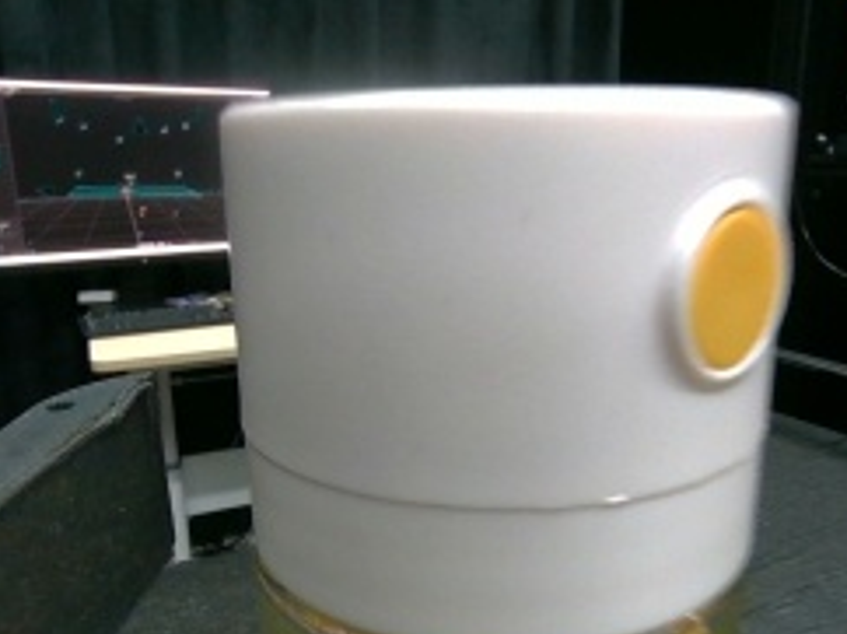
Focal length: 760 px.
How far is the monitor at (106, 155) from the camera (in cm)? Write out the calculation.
Actual size: about 40.2 cm
Edges: (106, 85), (106, 260)
Size in the image = 260 - 85 = 175 px
Distance = focal length * actual size / size in the image = 760 * 40.2 / 175 = 174.6 cm
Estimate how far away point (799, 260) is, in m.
1.391
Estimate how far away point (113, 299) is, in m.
1.891
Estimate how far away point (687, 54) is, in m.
1.462
